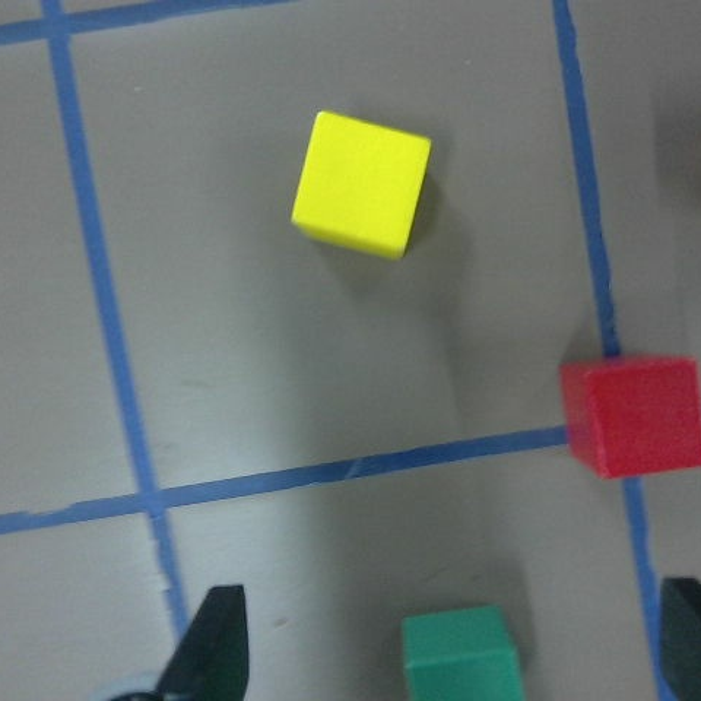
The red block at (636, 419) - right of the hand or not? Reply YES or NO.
YES.
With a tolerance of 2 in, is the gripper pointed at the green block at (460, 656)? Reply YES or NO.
NO.
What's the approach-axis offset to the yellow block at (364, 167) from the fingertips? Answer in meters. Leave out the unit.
0.15
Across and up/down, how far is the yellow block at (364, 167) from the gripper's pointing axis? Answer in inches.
1 left / 5 up
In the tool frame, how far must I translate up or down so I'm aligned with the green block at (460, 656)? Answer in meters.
0.10 down
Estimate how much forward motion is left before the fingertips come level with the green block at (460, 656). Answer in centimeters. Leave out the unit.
15
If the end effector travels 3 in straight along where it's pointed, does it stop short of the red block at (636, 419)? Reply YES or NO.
YES.
